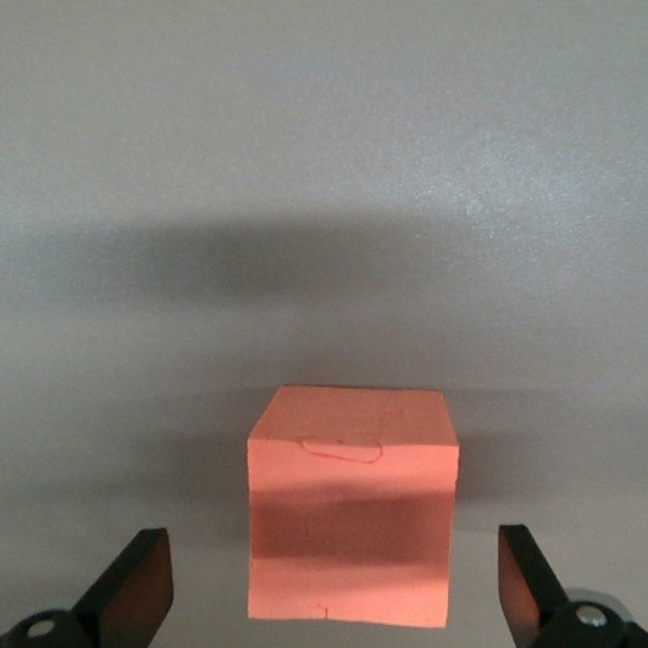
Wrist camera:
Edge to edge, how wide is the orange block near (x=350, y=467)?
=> Looks like 61 mm.
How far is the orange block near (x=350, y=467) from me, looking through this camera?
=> Roughly 169 mm.
